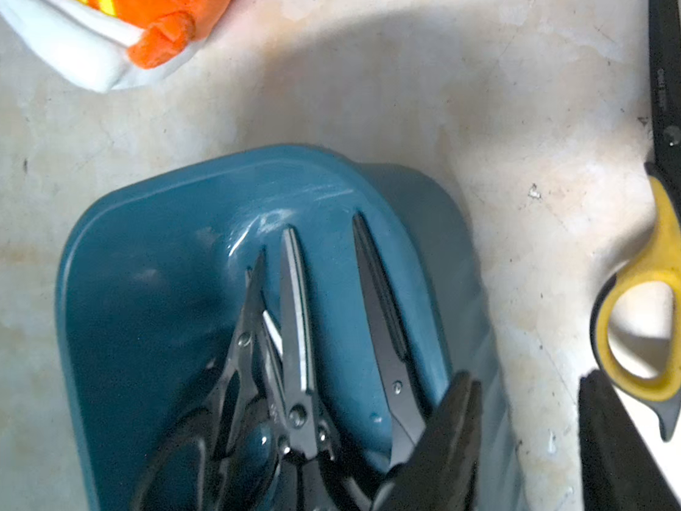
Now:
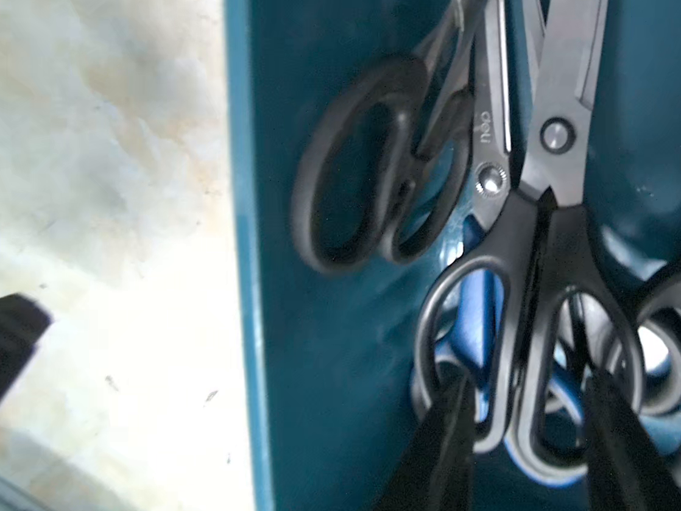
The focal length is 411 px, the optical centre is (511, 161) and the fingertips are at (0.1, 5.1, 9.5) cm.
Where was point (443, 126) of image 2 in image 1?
[244, 425]
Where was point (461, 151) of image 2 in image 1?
[268, 429]
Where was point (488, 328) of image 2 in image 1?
out of view
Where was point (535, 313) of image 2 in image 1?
out of view
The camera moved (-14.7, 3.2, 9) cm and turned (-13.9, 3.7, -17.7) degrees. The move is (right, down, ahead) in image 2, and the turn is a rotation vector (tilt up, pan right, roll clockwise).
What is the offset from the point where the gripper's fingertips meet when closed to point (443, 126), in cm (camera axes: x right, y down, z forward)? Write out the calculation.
Match in image 1: (244, 425)
Lens distortion: small
With the camera's turn undone = (244, 425) rotated by (13.9, -3.7, 17.7) degrees = (181, 222)
Disparity in x = 181 − 443 = -262 px
Pixels from centre = 181 − 511 = -330 px
Depth = (focal length × move right − pixels from centre × move ahead) / disparity = (411 × (-14.7) − (-330) × 9) / (-262) = (-6041.7 − (-2970)) / (-262) = -3071.7 / (-262) = 11.7 cm
Right of the camera = (x − centre x) × depth / focal length = (443 − 511) × 11.7 / 411 = -1.9 cm
Down from the camera = (y − centre y) × depth / focal length = (126 − 161) × 11.7 / 411 = -1.0 cm
Offset = (right, down, depth) − fingertips = (-1.9, -1.0, 11.7) − (0.1, 5.1, 9.5) = (-2.0, -6.1, 2.2) cm
Between the fingers? no
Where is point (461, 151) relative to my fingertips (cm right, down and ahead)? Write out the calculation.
Match in image 1: (268, 429)
Lens distortion: small
With the camera's turn undone = (268, 429) rotated by (13.9, -3.7, 17.7) degrees = (204, 232)
Disparity in x = 204 − 461 = -257 px
Pixels from centre = 204 − 511 = -307 px
Depth = (focal length × move right − pixels from centre × move ahead) / disparity = (411 × (-14.7) − (-307) × 9) / (-257) = (-6041.7 − (-2763)) / (-257) = -3278.7 / (-257) = 12.8 cm
Right of the camera = (x − centre x) × depth / focal length = (461 − 511) × 12.8 / 411 = -1.6 cm
Down from the camera = (y − centre y) × depth / focal length = (151 − 161) × 12.8 / 411 = -0.3 cm
Offset = (right, down, depth) − fingertips = (-1.6, -0.3, 12.8) − (0.1, 5.1, 9.5) = (-1.7, -5.4, 3.3) cm
Between the fingers? no
